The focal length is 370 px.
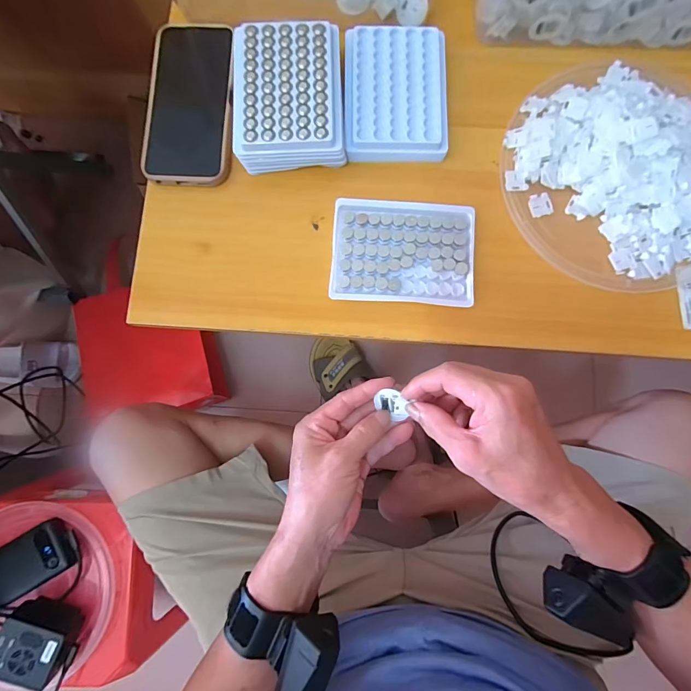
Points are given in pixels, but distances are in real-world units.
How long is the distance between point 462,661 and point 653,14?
57.6cm

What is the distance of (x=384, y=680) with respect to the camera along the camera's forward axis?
0.291 meters

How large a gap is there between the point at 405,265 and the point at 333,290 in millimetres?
69

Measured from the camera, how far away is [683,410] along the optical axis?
0.464 meters

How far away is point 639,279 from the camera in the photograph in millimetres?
338

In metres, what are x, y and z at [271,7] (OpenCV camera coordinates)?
(-0.071, -0.327, 0.362)

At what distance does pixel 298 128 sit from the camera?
1.055ft

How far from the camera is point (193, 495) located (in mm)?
449

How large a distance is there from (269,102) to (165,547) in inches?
18.44

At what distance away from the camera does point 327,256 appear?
0.353 m

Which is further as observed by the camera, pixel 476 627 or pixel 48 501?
pixel 48 501

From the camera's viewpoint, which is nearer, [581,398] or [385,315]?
[385,315]

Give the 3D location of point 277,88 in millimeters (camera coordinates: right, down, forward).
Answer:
(-59, -222, 324)

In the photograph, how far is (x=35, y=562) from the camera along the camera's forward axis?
19.04 inches

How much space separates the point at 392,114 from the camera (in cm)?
33.9

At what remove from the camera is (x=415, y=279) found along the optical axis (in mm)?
344

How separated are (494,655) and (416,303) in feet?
1.006

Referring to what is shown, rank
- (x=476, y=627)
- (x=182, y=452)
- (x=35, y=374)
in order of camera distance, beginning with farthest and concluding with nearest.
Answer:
1. (x=35, y=374)
2. (x=182, y=452)
3. (x=476, y=627)

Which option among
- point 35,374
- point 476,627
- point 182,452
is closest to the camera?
point 476,627

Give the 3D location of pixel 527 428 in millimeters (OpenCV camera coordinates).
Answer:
(122, 56, 251)

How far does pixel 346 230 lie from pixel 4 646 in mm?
617

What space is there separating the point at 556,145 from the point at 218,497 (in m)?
0.517

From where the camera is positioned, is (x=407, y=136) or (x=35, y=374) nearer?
(x=407, y=136)
